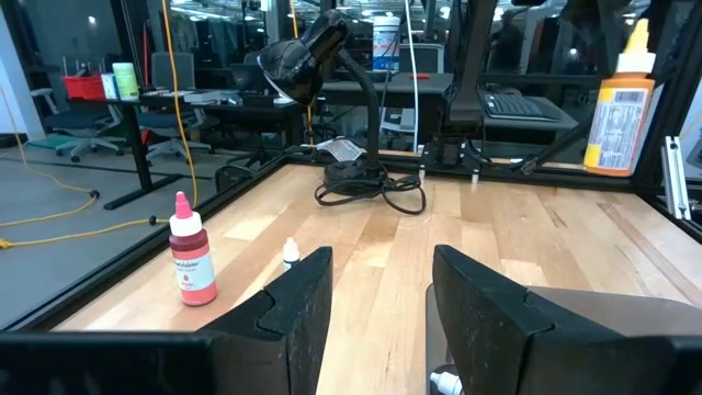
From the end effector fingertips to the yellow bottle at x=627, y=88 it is 30.1 cm.
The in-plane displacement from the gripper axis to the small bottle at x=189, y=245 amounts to 16.9 cm left and 10.0 cm down.
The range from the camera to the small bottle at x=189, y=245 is 34.0 cm.
